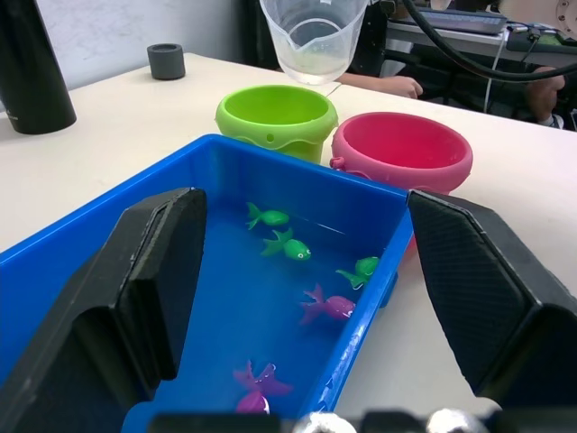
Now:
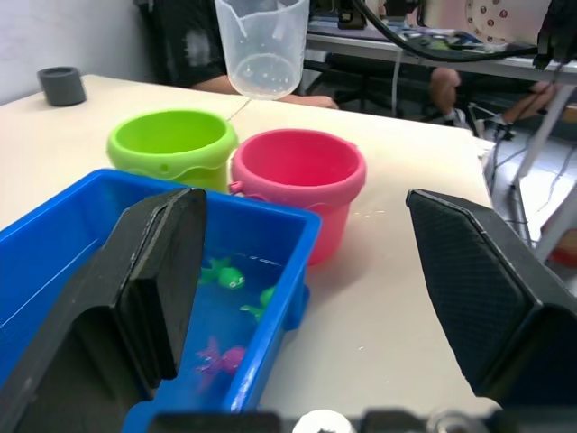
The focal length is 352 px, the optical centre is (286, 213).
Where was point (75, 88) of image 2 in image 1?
[177, 64]
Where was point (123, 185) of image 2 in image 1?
[230, 150]
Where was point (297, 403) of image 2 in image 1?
[386, 378]
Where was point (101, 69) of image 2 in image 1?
[197, 48]
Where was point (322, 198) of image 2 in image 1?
[426, 181]
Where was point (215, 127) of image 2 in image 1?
[318, 105]
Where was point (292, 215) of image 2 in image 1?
[395, 194]
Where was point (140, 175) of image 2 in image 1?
[246, 143]
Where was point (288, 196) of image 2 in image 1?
[393, 175]
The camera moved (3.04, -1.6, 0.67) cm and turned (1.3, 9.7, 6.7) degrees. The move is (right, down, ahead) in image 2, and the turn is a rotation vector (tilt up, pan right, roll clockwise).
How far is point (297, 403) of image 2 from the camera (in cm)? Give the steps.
In image 1: (386, 378)
Lens distortion: small
Without the rotation = (386, 378) rotated by (-1.3, -9.7, -6.7) degrees = (343, 372)
Shift in x = 343 - 297 = 46 px
Pixels from centre = 343 - 286 = 57 px
Depth = (focal length * move right - pixels from centre * move ahead) / shift = (352 * 3.04 - 57 * 0.67) / 46 = (1070.08 - 38.19) / 46 = 1031.89 / 46 = 22.4 cm
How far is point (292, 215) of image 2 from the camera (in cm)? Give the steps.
In image 1: (395, 194)
Lens distortion: small
Without the rotation = (395, 194) rotated by (-1.3, -9.7, -6.7) degrees = (330, 194)
Shift in x = 330 - 292 = 38 px
Pixels from centre = 330 - 286 = 44 px
Depth = (focal length * move right - pixels from centre * move ahead) / shift = (352 * 3.04 - 44 * 0.67) / 38 = (1070.08 - 29.48) / 38 = 1040.6 / 38 = 27.4 cm
